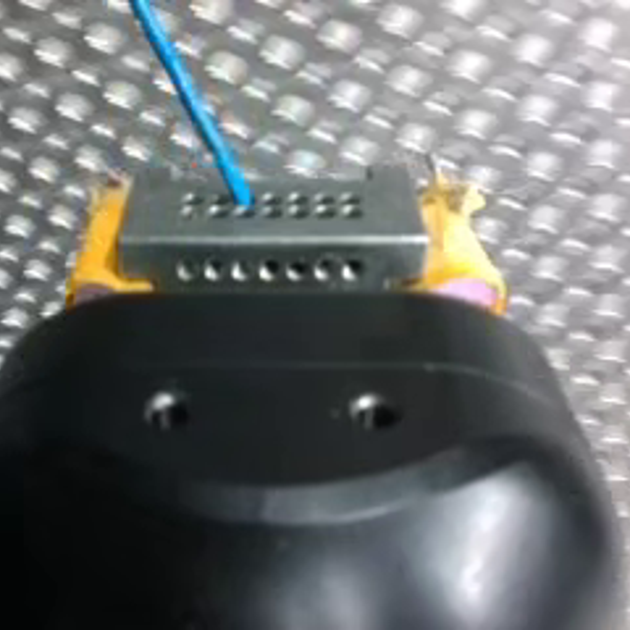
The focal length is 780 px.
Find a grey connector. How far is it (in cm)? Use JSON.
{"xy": [266, 237], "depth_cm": 11.8}
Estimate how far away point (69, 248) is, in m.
0.327
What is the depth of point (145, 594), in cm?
7.0
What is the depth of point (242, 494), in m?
0.070
